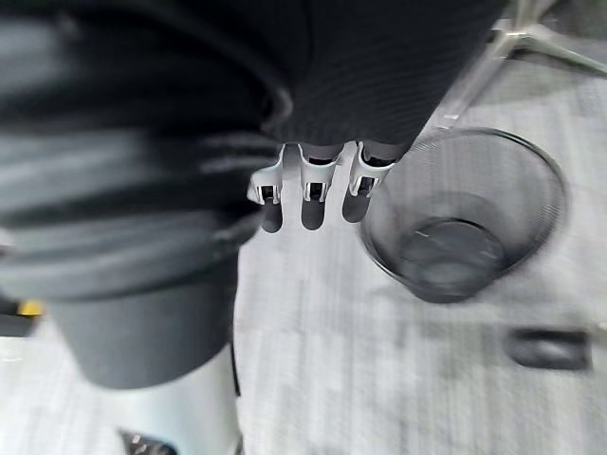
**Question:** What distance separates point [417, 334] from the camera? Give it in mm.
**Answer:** I'd estimate 551 mm.

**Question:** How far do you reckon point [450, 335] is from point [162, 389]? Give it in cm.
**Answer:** Approximately 58.2 cm.

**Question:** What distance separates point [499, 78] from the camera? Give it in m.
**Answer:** Roughly 0.621 m from the viewpoint.

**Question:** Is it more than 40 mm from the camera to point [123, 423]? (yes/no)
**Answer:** Yes.

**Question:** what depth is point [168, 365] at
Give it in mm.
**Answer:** About 62 mm.

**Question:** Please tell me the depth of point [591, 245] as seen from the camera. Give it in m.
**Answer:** Around 0.480 m.

